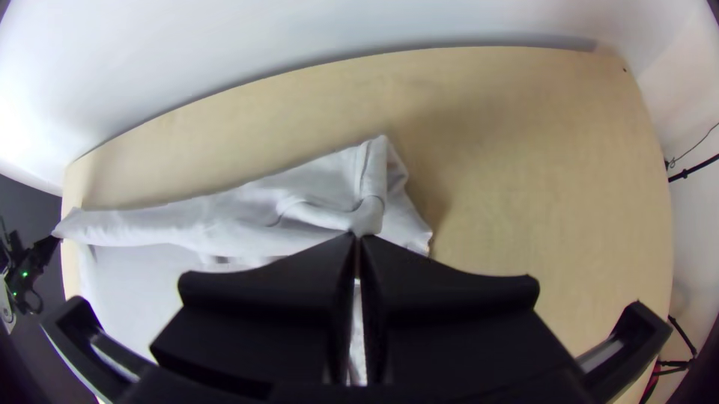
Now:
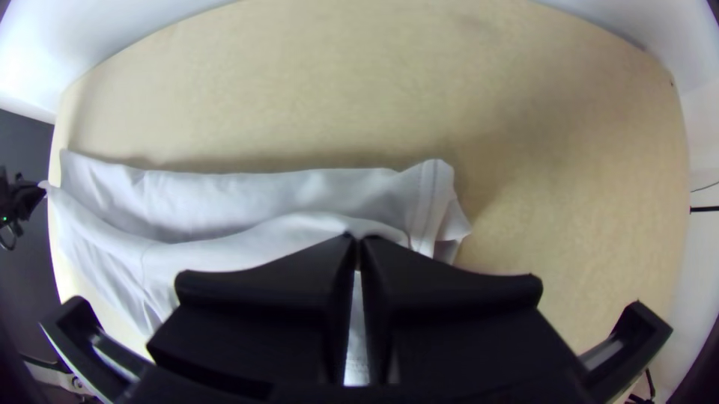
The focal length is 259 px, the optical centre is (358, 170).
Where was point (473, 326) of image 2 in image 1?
on the gripper
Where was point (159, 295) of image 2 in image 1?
hidden
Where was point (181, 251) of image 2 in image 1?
hidden
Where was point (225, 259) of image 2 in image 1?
hidden
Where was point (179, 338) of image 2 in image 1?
on the gripper
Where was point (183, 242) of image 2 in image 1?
hidden
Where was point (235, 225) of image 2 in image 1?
hidden
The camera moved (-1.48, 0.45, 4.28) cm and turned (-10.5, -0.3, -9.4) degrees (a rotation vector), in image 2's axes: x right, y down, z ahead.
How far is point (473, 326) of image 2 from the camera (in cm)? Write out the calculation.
Match in image 1: it moves with the camera, so can't triangulate
Depth ≈ 3.6 cm
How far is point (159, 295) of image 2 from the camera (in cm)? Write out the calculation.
Match in image 1: hidden, so can't triangulate
Depth ≈ 14.3 cm
